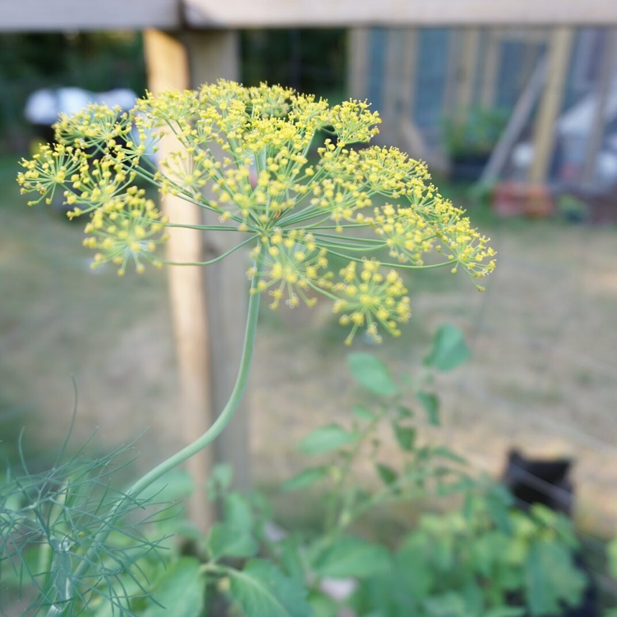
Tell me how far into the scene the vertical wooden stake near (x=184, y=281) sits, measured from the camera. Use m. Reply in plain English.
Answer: From the lens, the vertical wooden stake near (x=184, y=281) is about 1.35 metres away.
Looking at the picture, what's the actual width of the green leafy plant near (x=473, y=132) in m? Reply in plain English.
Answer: The width of the green leafy plant near (x=473, y=132) is 0.33 metres.
